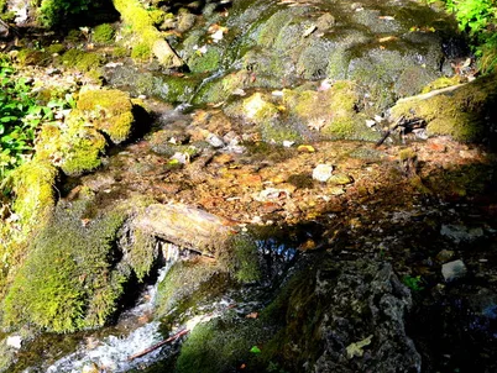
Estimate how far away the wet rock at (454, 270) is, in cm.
301.4
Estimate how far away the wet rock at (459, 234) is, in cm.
349.7
